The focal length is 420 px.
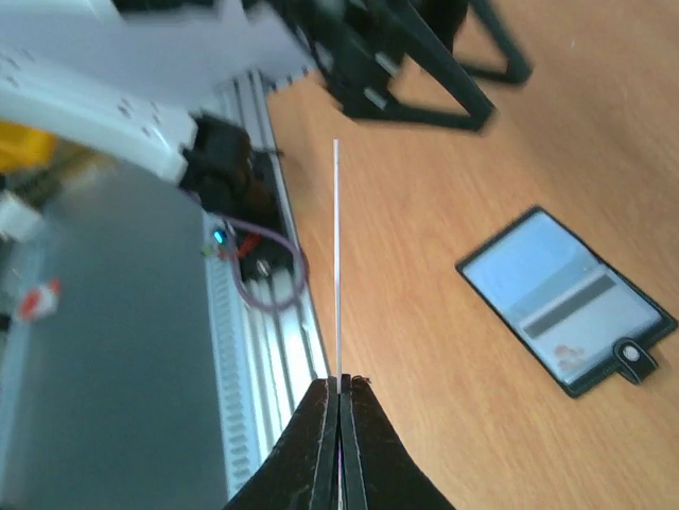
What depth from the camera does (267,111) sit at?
65.9cm

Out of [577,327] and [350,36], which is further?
[577,327]

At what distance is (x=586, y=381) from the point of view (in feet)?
1.08

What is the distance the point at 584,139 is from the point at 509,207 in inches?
4.17

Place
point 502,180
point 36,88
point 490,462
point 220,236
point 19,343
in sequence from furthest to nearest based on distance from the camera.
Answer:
point 19,343 → point 220,236 → point 502,180 → point 36,88 → point 490,462

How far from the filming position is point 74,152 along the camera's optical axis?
0.84 metres

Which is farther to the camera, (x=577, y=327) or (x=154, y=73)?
(x=154, y=73)

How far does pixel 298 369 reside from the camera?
0.44 meters

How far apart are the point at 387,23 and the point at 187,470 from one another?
451 millimetres

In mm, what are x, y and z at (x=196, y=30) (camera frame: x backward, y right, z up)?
(-646, -218, 346)

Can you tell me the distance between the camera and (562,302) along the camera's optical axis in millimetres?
360

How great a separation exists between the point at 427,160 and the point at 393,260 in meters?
0.13

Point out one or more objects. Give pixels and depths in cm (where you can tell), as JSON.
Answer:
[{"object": "holder", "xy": [568, 302], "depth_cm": 35.9}, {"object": "card", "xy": [336, 267]}]

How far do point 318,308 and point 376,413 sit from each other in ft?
1.29

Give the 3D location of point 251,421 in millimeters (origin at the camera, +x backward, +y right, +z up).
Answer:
(-431, -88, -175)

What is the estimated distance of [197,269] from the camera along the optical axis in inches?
21.99

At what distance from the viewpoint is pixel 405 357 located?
402 millimetres

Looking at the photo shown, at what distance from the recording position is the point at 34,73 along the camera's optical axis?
36.5 cm
